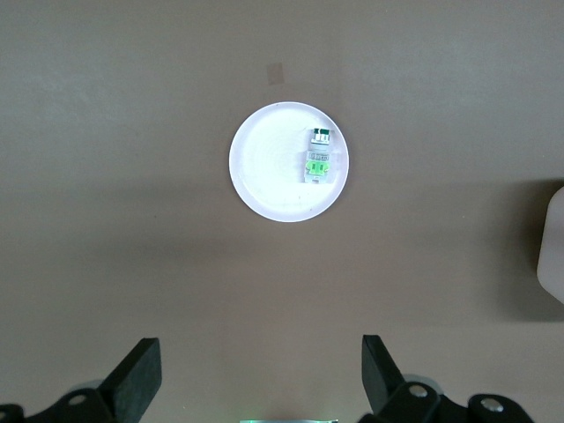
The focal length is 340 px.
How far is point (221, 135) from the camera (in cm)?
53.4
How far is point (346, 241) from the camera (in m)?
0.575
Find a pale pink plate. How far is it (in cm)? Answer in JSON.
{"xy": [269, 167], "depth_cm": 54.4}
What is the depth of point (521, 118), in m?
0.523
